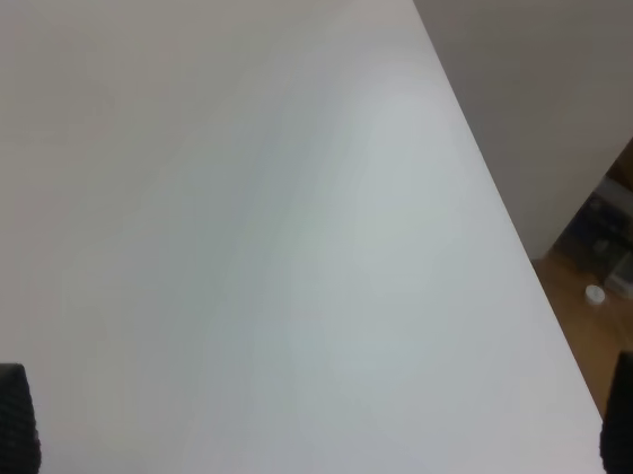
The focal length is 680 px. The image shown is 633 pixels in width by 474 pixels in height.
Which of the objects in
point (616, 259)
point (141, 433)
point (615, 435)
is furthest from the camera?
point (616, 259)

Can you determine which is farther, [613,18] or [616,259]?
[616,259]

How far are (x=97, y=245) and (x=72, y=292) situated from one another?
0.105 feet

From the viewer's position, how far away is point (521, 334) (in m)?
0.334

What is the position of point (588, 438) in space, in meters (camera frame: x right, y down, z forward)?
(0.119, 0.088, 0.302)

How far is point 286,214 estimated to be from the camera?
1.239 ft

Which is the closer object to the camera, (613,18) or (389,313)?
(389,313)

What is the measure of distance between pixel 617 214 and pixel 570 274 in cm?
14.5

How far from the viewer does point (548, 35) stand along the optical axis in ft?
2.500

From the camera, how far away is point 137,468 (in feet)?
0.911

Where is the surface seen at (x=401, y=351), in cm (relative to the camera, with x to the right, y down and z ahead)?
(4.0, 5.5, 32.3)

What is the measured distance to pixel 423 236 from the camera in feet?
1.219

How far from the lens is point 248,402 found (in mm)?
301

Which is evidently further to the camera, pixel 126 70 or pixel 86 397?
pixel 126 70

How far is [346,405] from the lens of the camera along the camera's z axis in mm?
303

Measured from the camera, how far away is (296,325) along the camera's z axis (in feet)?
1.081

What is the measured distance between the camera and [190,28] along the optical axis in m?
0.487

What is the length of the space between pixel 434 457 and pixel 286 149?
0.666ft

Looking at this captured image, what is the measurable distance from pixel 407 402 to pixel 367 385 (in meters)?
0.020

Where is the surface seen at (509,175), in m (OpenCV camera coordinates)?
(0.263, -0.084, 0.942)

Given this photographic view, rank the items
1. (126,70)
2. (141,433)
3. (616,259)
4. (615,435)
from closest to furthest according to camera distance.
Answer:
1. (615,435)
2. (141,433)
3. (126,70)
4. (616,259)

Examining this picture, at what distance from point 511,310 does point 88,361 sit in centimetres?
20.5

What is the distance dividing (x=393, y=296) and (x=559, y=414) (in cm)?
9.3
